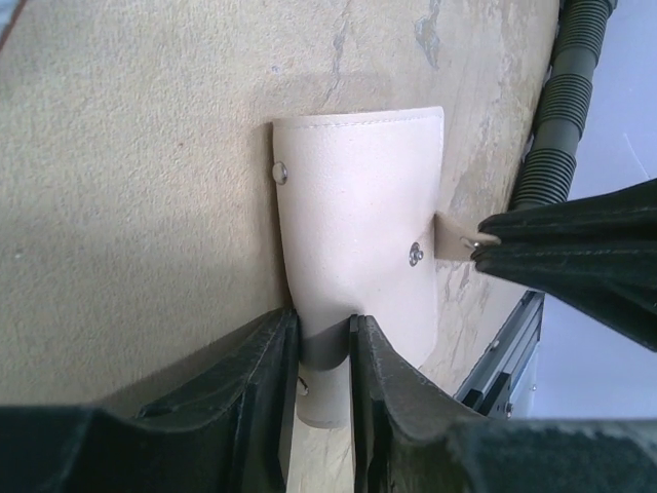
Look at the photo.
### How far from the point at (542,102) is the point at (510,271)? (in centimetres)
36.7

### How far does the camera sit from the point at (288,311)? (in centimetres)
14.9

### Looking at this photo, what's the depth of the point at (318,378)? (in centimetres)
8.9

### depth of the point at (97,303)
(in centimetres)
10.1

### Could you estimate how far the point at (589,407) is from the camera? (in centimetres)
61.6

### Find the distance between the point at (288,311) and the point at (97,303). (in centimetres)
6.2

